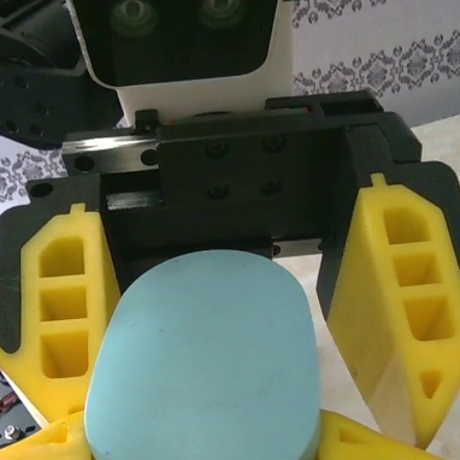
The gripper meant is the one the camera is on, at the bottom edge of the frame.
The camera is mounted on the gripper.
Estimate depth: the case. No need to be exact.
3 in
up or down in the cam view to aim at the case
(A) up
(B) down
A
